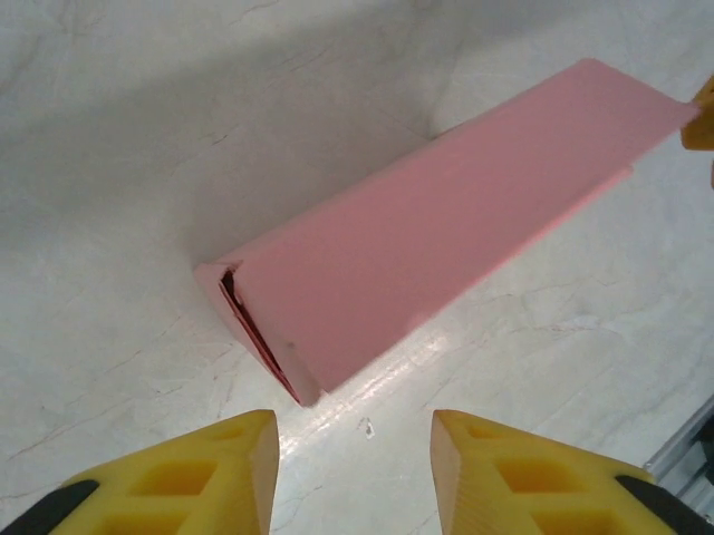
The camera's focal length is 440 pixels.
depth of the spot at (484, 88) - 26.2 cm
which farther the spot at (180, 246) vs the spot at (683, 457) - The spot at (683, 457)
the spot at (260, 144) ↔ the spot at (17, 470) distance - 17.1 cm
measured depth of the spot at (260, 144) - 20.9 cm
